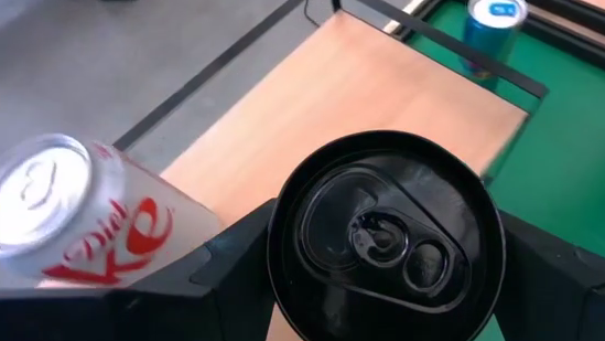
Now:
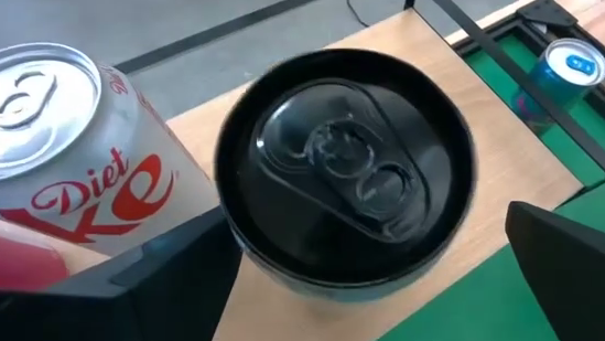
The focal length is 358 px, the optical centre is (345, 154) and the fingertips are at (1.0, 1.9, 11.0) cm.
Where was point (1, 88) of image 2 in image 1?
[18, 181]
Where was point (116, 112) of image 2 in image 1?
[107, 173]
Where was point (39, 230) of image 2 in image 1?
[76, 279]
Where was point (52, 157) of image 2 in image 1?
[70, 219]
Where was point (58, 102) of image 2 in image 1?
[61, 178]
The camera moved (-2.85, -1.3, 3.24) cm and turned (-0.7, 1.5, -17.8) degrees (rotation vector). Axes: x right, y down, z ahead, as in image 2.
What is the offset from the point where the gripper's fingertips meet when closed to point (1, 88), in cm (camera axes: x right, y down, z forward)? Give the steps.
In image 1: (18, 181)
Lens distortion: small
Corrected for the turn = (18, 181) rotated by (0.7, -1.5, 17.8) degrees = (9, 72)
Parallax in y = 72 − 88 = -16 px
Pixels from centre = 72 − 154 = -82 px
Depth = (focal length × move down − pixels from centre × move ahead) ÷ parallax = (358 × (-1.3) − (-82) × 3.24) ÷ (-16) = (-465.4 − (-265.68)) ÷ (-16) = -199.72 ÷ (-16) = 12.5 cm
Right of the camera ≈ -12.2 cm
Down from the camera ≈ -2.3 cm
From the fingertips = (right, down, depth) − fingertips = (-12.2, -2.3, 12.5) − (1.0, 1.9, 11.0) = (-13.2, -4.2, 1.5) cm
Between the fingers? no
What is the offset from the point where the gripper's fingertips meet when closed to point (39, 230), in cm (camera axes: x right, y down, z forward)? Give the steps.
In image 1: (76, 279)
Lens distortion: small
Corrected for the turn = (76, 279) rotated by (0.7, -1.5, 17.8) degrees = (37, 186)
Parallax in y = 186 − 230 = -44 px
Pixels from centre = 186 − 154 = 32 px
Depth = (focal length × move down − pixels from centre × move ahead) ÷ parallax = (358 × (-1.3) − 32 × 3.24) ÷ (-44) = (-465.4 − 103.68) ÷ (-44) = -569.08 ÷ (-44) = 12.9 cm
Right of the camera ≈ -11.2 cm
Down from the camera ≈ 2.8 cm
From the fingertips = (right, down, depth) − fingertips = (-11.2, 2.8, 12.9) − (1.0, 1.9, 11.0) = (-12.2, 0.9, 1.9) cm
Between the fingers? no
